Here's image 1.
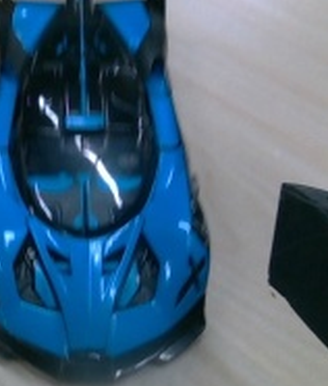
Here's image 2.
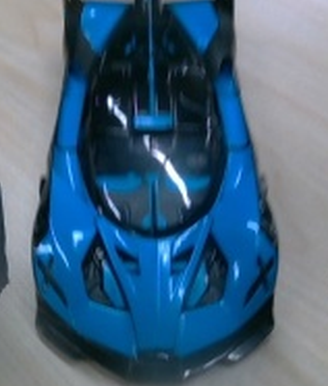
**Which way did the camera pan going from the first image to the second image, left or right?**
Left

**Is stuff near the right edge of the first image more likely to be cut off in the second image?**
Yes

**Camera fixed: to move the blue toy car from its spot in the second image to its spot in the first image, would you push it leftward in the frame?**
Yes

